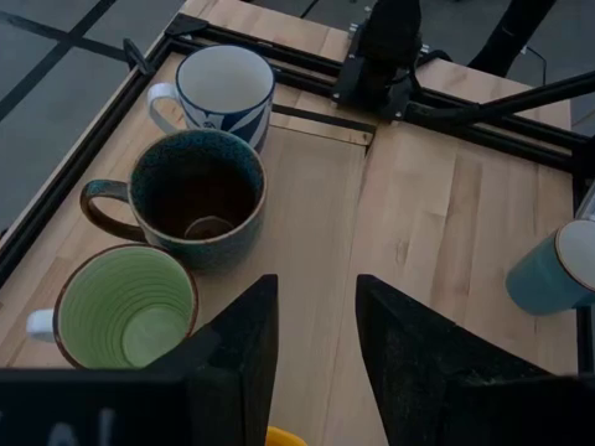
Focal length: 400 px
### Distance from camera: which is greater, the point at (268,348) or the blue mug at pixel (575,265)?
The blue mug at pixel (575,265).

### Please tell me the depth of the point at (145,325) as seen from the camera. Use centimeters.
29.2 cm.

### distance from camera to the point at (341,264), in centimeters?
39.4 cm.

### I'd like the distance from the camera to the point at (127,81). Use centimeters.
64.9 cm.

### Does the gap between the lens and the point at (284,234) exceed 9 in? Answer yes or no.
Yes.

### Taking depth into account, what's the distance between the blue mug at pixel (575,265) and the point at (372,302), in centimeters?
47.0 cm.

